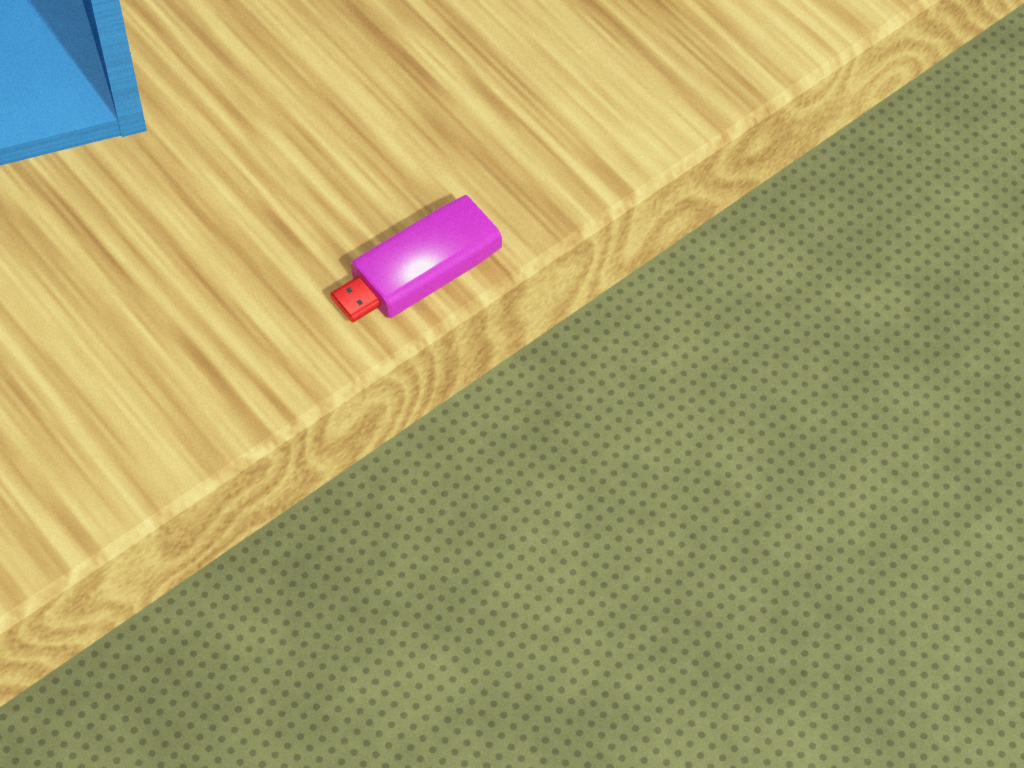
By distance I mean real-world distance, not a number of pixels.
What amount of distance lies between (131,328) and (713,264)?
39.43 inches

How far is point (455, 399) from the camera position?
1.38m

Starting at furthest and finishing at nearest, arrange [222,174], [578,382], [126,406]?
[578,382], [222,174], [126,406]

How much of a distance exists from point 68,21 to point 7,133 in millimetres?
32

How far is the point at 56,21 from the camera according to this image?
483mm

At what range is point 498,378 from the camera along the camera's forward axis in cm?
138.3

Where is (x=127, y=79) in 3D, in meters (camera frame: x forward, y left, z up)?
(0.460, 0.079, 0.062)

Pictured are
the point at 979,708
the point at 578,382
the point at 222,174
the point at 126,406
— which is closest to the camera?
the point at 126,406

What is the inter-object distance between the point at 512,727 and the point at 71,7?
832 millimetres

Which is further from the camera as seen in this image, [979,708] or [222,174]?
[979,708]

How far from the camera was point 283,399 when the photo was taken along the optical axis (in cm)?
44.2

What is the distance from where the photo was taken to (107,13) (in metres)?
0.44

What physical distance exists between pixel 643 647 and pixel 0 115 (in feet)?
2.84

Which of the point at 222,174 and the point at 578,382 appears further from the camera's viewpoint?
the point at 578,382

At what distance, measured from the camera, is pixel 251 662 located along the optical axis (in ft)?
4.21

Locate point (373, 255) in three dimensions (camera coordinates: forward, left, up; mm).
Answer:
(451, 28, 26)

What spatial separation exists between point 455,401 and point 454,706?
0.659ft

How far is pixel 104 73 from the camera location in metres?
0.47

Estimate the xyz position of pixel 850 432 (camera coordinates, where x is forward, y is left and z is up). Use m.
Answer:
(1.366, -0.206, -0.030)

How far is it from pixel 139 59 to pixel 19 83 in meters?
0.03

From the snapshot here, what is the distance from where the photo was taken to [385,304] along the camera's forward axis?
1.466 feet

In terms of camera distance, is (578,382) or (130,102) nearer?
(130,102)

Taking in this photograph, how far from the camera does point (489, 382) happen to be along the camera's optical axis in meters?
1.38
